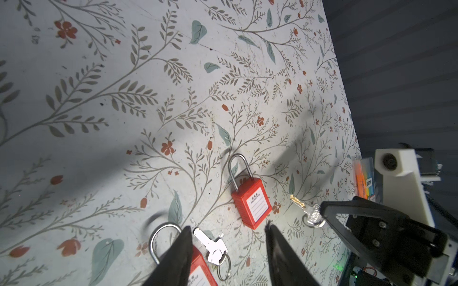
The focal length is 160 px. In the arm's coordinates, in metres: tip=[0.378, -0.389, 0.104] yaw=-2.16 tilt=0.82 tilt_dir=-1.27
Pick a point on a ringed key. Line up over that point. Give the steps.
Ringed key: pixel (213, 245)
Where the gripper would land: (179, 207)
Gap right in the image ≈ 0.040 m
Gap up in the image ≈ -0.044 m
Image right, in the arm's axes = (cos(yaw), sin(yaw)) = (cos(-2.16), sin(-2.16)) = (-0.556, -0.831)
Image up, in the arm's axes = (-sin(yaw), cos(yaw)) = (0.831, -0.556)
Move = gap right × image right + gap up × image up = 0.040 × (-0.556, -0.831) + (-0.044) × (0.831, -0.556) = (-0.059, -0.009) m
New position = tip + move = (0.378, -0.389) + (-0.059, -0.009) = (0.319, -0.398) m
Length of the move = √((-0.059)² + (-0.009)²) = 0.060 m
Lined up before the move (within 0.02 m)? 0.060 ≥ 0.02, so no
